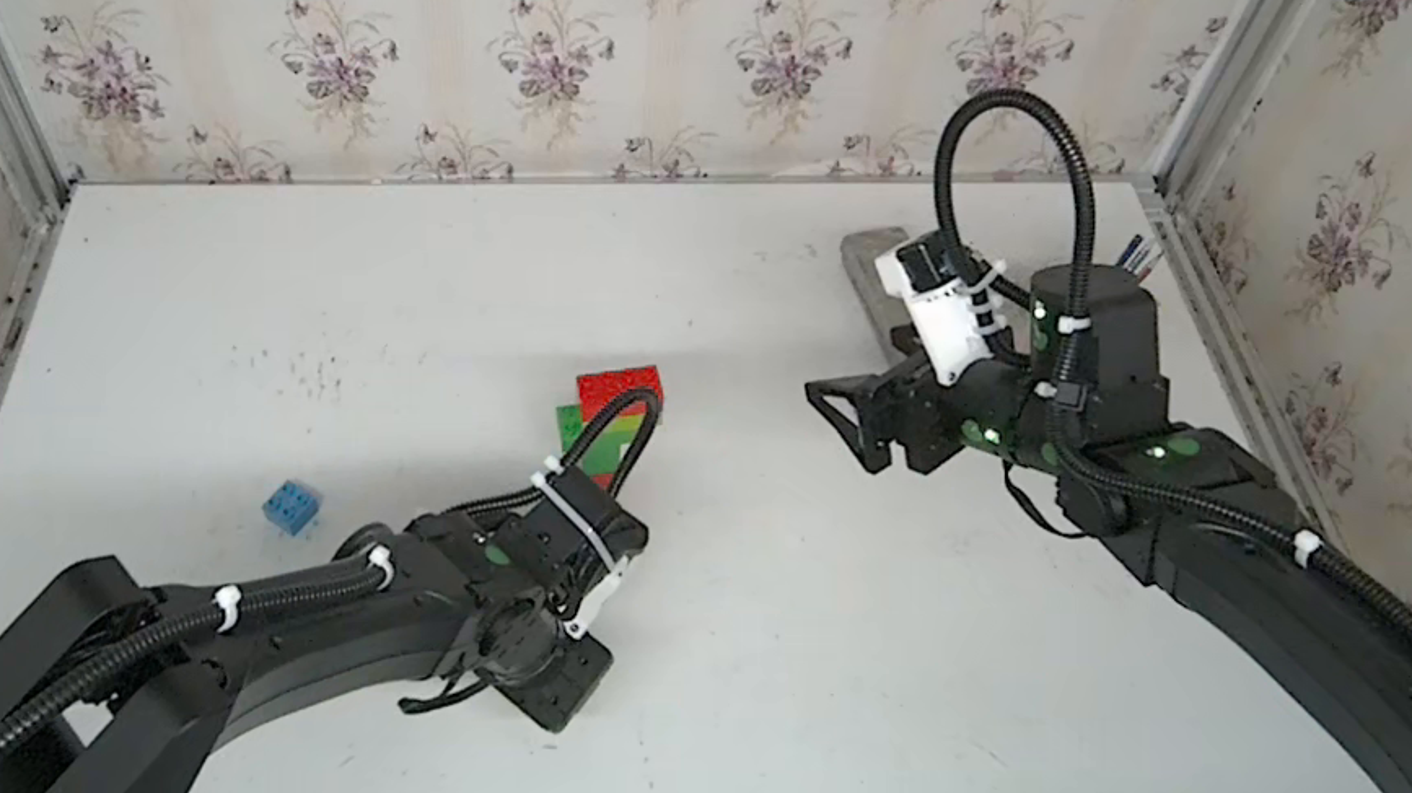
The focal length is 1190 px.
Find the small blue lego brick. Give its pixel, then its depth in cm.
(292, 503), 97.0 cm
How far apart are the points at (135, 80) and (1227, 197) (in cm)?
109.4
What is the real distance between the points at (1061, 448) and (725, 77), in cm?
62.9
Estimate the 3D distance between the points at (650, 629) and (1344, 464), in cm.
62.8
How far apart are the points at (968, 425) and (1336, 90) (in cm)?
58.4
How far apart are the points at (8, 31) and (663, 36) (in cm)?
61.3
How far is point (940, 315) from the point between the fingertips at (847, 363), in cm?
11.3
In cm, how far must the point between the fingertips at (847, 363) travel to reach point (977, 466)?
12.3
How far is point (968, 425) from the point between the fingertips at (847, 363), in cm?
12.5
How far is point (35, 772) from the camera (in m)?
0.459
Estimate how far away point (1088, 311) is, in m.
0.638
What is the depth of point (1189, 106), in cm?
120.7
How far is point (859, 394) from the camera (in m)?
0.740
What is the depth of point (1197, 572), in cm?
57.1
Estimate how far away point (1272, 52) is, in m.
1.112
